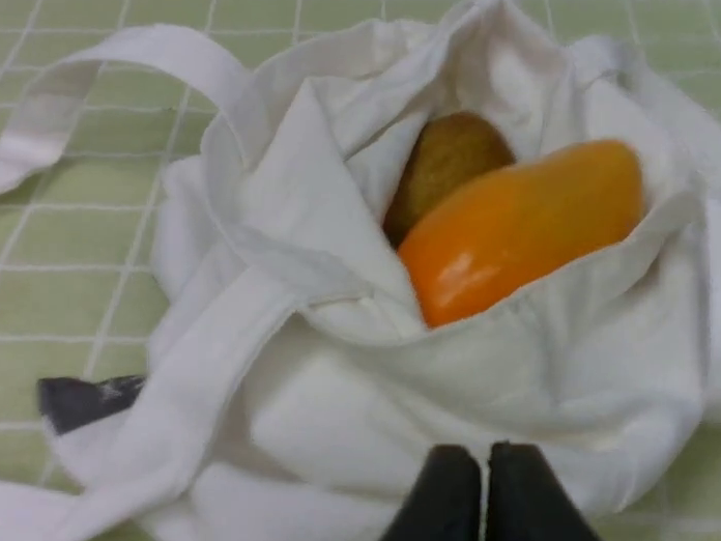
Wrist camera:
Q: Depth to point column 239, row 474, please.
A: Roughly 10.2 inches.
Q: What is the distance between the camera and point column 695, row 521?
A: Roughly 10.8 inches.
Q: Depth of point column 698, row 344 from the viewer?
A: Roughly 10.0 inches.
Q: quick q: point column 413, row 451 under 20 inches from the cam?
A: Yep.
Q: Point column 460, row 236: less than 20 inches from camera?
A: Yep.
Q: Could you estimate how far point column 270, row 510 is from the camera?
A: Roughly 10.2 inches.
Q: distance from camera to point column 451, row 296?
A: Roughly 10.6 inches.
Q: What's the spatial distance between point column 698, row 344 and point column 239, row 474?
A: Roughly 5.2 inches.
